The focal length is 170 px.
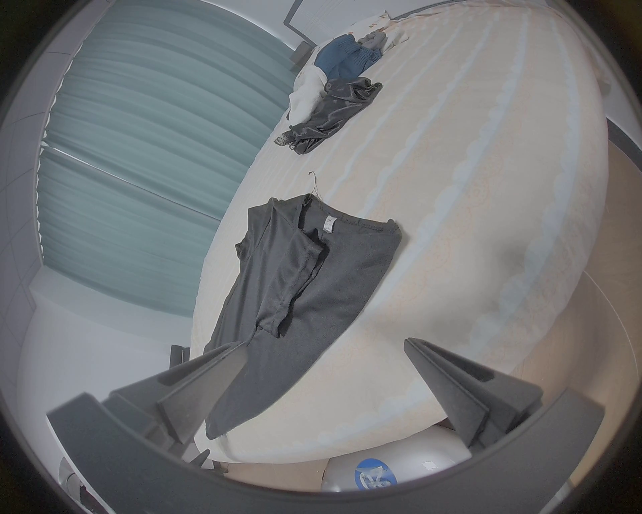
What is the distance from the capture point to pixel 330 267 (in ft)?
0.618

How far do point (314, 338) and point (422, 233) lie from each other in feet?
0.454

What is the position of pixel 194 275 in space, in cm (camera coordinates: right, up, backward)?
(-151.1, -21.6, -177.6)

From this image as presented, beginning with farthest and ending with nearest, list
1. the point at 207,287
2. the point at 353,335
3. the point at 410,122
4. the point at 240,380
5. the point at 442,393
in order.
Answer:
the point at 207,287, the point at 240,380, the point at 410,122, the point at 353,335, the point at 442,393

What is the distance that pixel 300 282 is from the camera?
204 mm

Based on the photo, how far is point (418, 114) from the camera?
0.160 m

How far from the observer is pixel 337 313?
0.149 metres

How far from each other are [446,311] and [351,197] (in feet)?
0.529

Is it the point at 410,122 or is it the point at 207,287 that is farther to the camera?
the point at 207,287

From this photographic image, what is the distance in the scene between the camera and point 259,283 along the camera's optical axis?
0.305 meters

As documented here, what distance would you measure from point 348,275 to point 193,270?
219.8 centimetres

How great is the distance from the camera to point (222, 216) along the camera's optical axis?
61.13 inches

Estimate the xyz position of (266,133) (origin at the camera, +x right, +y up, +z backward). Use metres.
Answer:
(-0.471, 1.082, -1.278)

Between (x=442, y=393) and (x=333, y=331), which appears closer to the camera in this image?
(x=442, y=393)

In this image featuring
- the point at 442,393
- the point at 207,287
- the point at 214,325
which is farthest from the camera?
the point at 207,287

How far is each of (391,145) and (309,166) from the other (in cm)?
19.0

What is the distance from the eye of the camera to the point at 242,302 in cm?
33.8

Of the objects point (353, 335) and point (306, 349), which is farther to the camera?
point (306, 349)

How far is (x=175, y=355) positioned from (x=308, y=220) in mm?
2529

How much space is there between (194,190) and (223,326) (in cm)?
149.9

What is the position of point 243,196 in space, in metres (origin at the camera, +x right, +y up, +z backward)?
(-0.392, 0.305, -0.811)

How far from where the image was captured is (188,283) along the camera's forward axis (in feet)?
5.935

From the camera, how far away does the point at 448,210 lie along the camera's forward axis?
113mm
